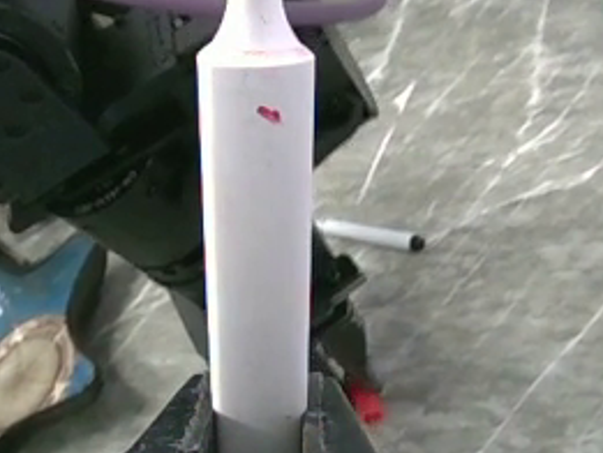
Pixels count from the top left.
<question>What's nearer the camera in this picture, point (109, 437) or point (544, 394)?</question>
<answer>point (544, 394)</answer>
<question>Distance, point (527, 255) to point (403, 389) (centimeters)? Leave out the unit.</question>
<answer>9.5</answer>
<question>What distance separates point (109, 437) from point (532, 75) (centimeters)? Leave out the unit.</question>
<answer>33.7</answer>
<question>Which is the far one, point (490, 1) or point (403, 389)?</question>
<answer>point (490, 1)</answer>
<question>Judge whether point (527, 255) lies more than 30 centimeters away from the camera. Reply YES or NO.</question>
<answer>YES.</answer>
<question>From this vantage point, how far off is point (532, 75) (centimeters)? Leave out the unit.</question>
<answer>54.6</answer>
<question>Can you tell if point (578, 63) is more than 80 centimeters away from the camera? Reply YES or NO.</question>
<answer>NO.</answer>
